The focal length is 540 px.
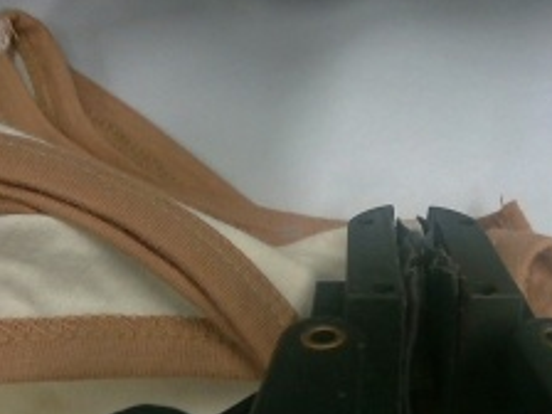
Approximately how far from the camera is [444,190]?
0.434ft

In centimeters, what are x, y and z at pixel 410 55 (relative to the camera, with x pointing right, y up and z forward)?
(3.9, 4.3, 15.1)

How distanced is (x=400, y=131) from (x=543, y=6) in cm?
6.5

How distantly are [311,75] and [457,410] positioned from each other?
0.10 m

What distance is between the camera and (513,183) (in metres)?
0.13

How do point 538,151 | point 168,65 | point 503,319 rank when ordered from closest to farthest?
point 503,319 → point 538,151 → point 168,65

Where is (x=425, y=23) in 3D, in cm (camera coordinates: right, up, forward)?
(4.4, 5.4, 15.5)

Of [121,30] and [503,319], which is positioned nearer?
[503,319]

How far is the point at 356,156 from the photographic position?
13.9cm

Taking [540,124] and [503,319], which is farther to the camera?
[540,124]

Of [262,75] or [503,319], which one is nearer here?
[503,319]

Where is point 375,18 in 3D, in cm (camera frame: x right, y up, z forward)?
(3.0, 5.5, 15.7)

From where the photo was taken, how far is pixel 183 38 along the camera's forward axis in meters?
0.16

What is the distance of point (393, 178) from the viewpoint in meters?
0.14

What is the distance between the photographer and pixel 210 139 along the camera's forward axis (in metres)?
0.14

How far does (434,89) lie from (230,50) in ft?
0.19

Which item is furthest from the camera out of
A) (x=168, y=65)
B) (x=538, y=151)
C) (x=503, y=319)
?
(x=168, y=65)

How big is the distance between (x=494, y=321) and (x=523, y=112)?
8.7 cm

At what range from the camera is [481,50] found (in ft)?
0.49

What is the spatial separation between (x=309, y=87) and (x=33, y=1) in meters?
0.09

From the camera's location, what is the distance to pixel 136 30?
0.16 m

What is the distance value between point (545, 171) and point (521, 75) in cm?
3.1

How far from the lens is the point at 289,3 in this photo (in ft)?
0.53
